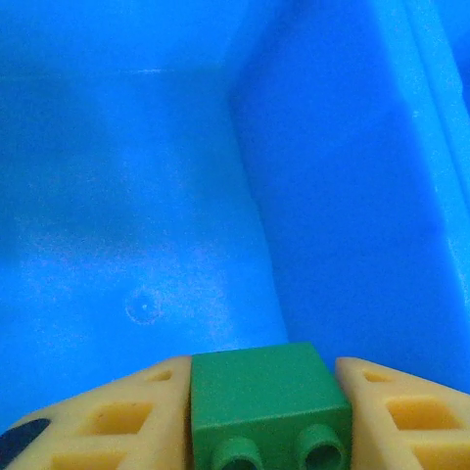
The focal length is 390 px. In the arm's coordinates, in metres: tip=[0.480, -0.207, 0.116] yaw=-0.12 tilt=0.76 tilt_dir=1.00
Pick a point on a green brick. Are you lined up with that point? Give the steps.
Green brick: at (266, 411)
Spot straight below the gripper: (266, 380)
Offset right in the picture ≈ -0.009 m
Offset up in the picture ≈ -0.002 m
Picture right, in the arm's axes = (cos(yaw), sin(yaw)) = (cos(-0.12), sin(-0.12)) = (0.993, -0.120)
Picture up, in the arm's axes = (-sin(yaw), cos(yaw)) = (0.120, 0.993)
Move = offset right × picture right + offset up × picture up = -0.009 × (0.993, -0.120) + (-0.002) × (0.120, 0.993) = (-0.009, -0.001) m
Goal = tip + move = (0.480, -0.207) + (-0.009, -0.001) = (0.471, -0.208) m
Distance to move = √((-0.009)² + (-0.001)²) = 0.009 m
Lined up (within 0.02 m)? 0.009 < 0.02, so yes
